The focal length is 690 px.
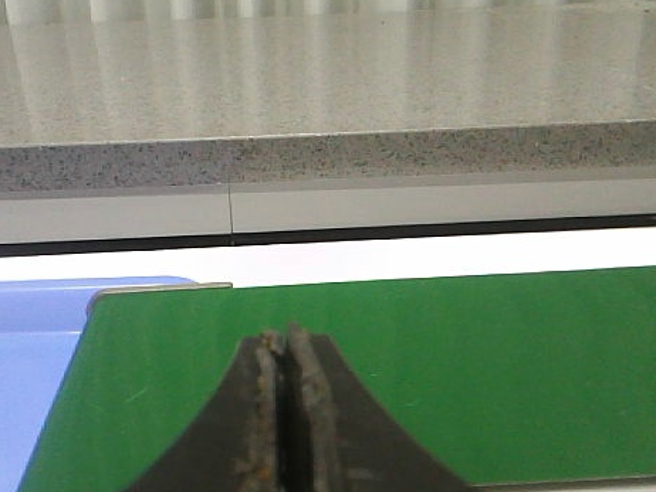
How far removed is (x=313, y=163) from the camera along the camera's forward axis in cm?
55.0

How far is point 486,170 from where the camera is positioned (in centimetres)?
56.7

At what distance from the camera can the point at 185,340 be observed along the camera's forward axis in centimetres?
34.1

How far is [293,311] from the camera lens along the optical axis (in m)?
0.363

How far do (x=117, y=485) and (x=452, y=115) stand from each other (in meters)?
0.414

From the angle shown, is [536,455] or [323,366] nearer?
[323,366]

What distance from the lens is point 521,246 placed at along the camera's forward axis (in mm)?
569

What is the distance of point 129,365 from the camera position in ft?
1.063

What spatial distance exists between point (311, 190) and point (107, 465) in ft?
1.100

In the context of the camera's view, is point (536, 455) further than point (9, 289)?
No

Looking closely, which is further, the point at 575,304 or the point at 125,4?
the point at 125,4

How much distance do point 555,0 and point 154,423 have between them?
1016 millimetres

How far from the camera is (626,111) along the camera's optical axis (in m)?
0.575

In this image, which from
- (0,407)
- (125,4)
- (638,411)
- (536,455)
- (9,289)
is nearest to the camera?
(536,455)

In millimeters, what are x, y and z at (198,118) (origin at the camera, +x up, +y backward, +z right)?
(108, -581, -110)

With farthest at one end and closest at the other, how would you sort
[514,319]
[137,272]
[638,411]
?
[137,272] → [514,319] → [638,411]

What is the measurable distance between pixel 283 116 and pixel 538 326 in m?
0.308

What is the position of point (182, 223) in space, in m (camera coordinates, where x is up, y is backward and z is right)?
(0.019, -0.573, -0.121)

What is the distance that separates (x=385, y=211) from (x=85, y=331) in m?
0.301

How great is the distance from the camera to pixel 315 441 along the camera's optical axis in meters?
0.082

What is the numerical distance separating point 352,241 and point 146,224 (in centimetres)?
17.2

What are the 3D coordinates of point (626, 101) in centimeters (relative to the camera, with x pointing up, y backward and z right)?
(12.1, -59.9, 24.8)

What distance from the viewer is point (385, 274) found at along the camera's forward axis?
0.532 m
